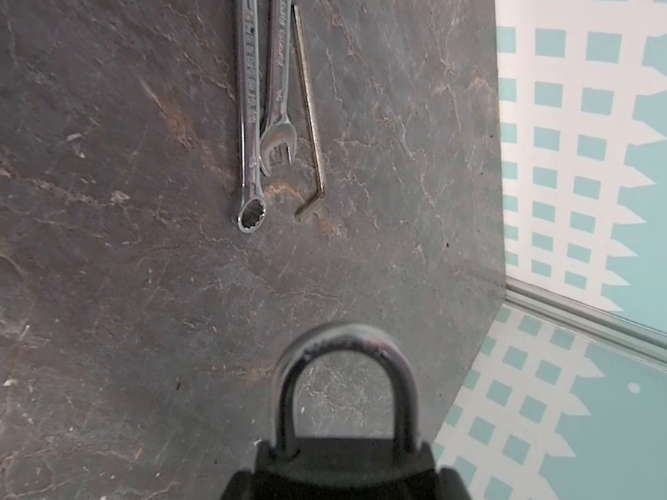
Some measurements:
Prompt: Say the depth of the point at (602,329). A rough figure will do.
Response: 75cm

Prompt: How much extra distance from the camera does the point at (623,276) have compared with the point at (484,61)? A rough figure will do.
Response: 21cm

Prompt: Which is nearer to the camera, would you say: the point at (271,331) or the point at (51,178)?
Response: the point at (51,178)

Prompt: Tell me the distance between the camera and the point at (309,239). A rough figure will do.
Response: 33cm

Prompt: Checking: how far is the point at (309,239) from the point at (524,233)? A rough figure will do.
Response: 50cm

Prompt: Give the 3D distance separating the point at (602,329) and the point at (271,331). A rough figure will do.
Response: 61cm

